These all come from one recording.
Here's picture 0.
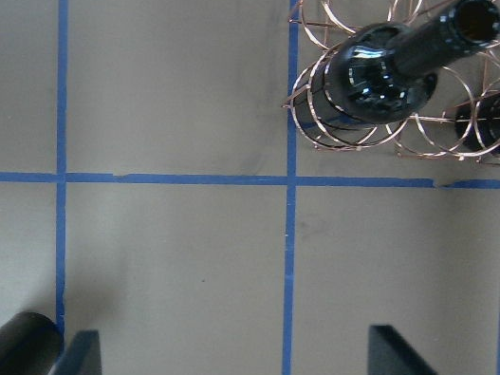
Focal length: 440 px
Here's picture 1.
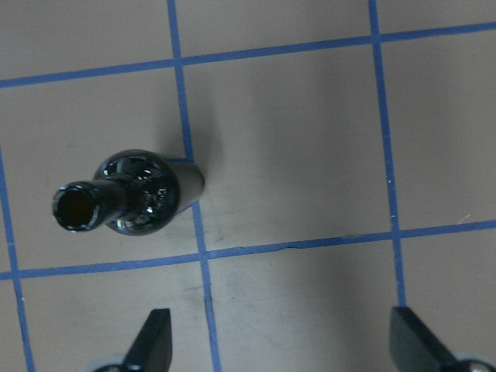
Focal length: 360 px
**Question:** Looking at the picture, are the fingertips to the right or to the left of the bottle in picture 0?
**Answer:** left

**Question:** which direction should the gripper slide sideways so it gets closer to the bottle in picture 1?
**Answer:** left

